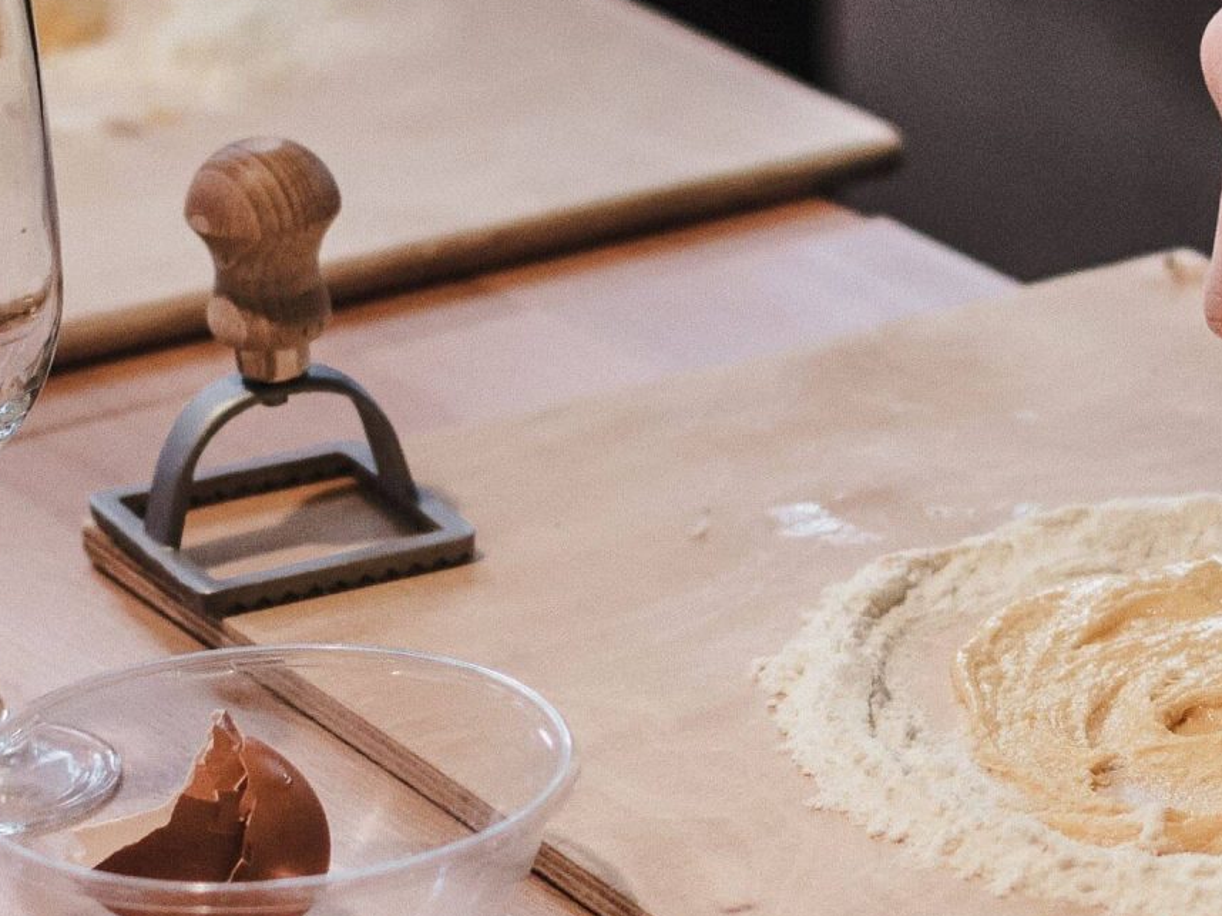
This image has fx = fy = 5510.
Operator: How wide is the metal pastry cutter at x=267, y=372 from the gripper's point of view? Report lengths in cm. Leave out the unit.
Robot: 7.4
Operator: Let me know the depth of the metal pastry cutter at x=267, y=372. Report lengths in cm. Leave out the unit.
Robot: 132.8
